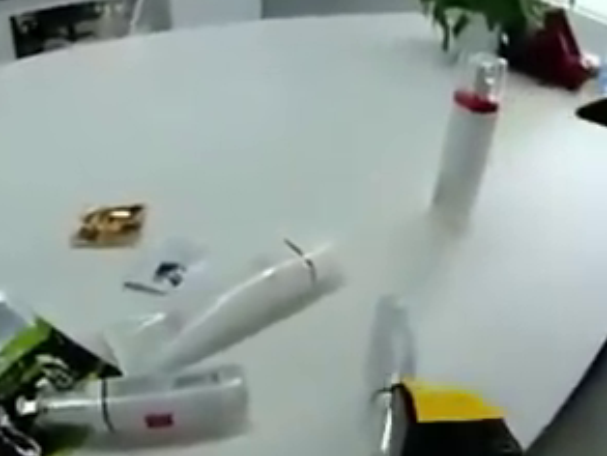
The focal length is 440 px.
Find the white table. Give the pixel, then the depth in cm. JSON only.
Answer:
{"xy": [247, 110], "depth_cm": 64.1}

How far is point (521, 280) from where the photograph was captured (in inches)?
14.92

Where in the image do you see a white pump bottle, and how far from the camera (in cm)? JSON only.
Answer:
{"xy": [467, 137], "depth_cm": 38.6}

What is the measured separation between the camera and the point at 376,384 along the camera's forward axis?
28.5 cm

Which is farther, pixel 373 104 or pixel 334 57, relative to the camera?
pixel 334 57

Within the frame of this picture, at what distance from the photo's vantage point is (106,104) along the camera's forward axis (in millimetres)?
642

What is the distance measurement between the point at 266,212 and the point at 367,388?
0.695 feet

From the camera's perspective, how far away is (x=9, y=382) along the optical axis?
0.772ft

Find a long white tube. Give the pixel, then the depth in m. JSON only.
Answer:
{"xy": [237, 305], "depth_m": 0.327}

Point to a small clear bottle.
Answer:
[388, 355]

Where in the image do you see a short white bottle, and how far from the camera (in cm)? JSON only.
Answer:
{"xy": [143, 407], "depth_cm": 22.4}

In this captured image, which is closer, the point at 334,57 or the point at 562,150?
the point at 562,150

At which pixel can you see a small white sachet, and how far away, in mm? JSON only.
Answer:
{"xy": [168, 270], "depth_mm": 353}

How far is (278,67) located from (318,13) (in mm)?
2828

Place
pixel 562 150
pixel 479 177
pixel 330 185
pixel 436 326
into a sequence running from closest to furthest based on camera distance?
pixel 436 326
pixel 479 177
pixel 330 185
pixel 562 150

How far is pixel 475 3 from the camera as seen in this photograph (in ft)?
2.896

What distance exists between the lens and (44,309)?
0.980 ft

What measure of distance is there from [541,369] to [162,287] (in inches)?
12.35

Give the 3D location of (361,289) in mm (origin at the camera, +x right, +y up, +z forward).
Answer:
(49, -50, 358)

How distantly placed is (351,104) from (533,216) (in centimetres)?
34.8

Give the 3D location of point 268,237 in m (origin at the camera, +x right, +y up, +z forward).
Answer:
(-0.032, -0.008, 0.403)

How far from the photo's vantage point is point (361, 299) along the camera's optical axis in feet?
1.145

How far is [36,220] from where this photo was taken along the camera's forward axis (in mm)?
385
